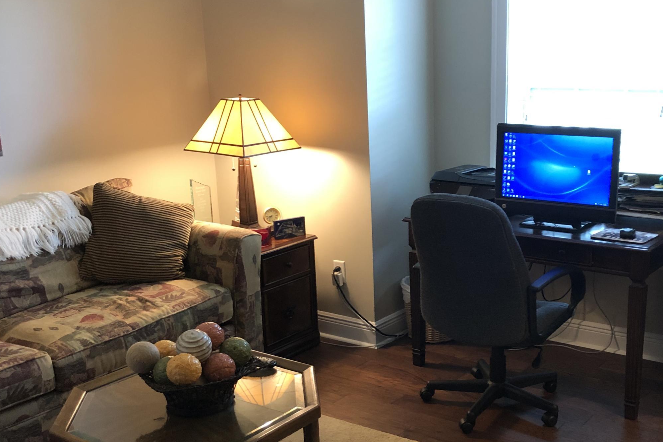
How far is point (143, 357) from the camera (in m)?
2.443
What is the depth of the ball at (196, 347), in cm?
247.9
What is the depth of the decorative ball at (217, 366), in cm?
244.4
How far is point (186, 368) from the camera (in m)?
2.345
